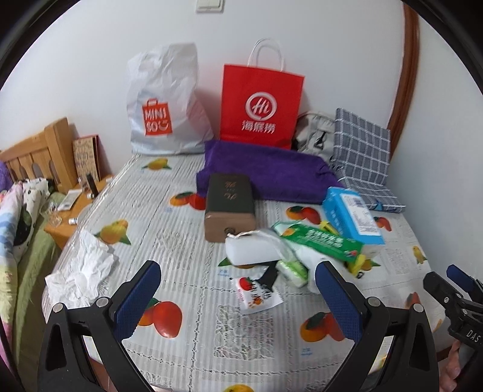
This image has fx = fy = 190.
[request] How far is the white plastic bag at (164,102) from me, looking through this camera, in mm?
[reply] Somewhere near 371mm.
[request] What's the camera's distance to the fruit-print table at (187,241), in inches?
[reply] Roughly 12.0in from the viewpoint.
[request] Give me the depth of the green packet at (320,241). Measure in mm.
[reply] 250mm from the camera.
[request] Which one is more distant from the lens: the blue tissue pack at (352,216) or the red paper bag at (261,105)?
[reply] My answer is the red paper bag.
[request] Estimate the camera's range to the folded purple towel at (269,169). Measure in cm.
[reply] Close to 49.8cm.
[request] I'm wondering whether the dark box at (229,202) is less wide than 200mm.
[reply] Yes.
